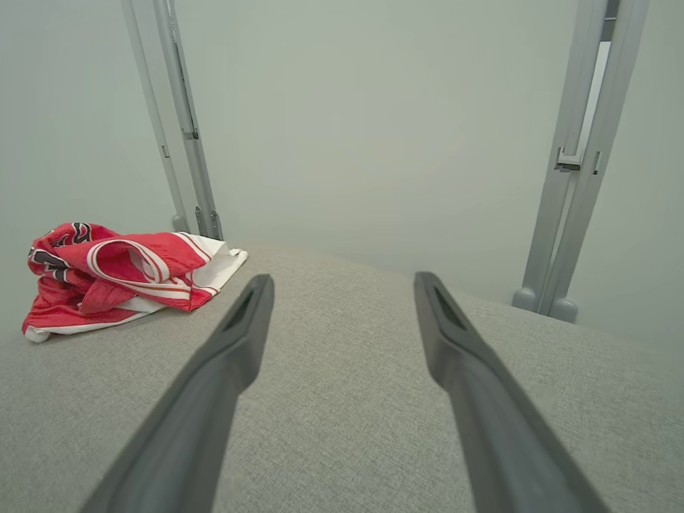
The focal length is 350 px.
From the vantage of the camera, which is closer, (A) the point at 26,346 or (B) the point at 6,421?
(B) the point at 6,421

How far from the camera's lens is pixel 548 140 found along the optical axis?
1.853 ft

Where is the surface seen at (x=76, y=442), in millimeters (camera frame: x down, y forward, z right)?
(152, 274, -215)

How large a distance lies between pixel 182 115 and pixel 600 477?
1.191 metres

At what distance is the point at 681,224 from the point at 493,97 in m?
0.332

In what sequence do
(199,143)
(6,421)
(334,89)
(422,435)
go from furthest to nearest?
(199,143), (334,89), (6,421), (422,435)

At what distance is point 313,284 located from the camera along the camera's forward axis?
468 millimetres

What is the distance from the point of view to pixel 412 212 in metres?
0.755

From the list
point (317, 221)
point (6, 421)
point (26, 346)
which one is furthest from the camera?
point (317, 221)

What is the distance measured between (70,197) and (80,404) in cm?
77.1

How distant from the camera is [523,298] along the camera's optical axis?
678 millimetres

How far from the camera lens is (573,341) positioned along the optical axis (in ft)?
1.169

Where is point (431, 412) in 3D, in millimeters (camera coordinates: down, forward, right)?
(122, 277, 70)

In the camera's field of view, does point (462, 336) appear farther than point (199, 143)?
No

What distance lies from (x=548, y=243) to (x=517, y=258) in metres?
0.059

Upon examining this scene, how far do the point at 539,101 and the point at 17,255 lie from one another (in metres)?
1.138

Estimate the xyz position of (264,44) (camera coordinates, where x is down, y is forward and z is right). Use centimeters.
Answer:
(-49.3, 80.7, -17.8)

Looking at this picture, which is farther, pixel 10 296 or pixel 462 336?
pixel 10 296

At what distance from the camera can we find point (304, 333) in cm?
36.9

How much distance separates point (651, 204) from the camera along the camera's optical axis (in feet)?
1.706

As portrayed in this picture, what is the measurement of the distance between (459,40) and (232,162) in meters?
0.695

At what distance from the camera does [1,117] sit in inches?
28.12

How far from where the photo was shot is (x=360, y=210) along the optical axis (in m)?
0.834
